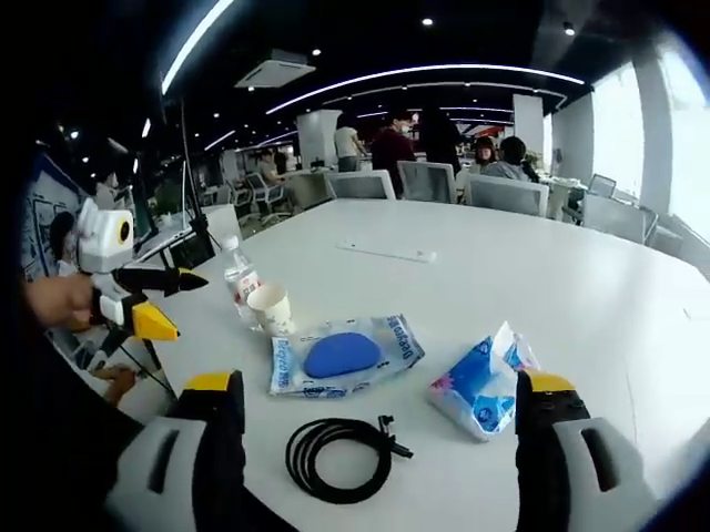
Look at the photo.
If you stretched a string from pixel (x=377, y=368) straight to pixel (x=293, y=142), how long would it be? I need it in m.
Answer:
Straight line: 6.09 m.
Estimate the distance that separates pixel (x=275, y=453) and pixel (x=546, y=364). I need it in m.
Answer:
I'd say 0.41 m.
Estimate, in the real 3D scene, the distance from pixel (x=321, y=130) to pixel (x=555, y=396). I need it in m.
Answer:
5.27 m or so.
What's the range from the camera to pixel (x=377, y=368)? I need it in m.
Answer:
The camera is 0.31 m from pixel (x=377, y=368).
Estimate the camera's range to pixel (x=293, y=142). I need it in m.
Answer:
Close to 4.99 m.
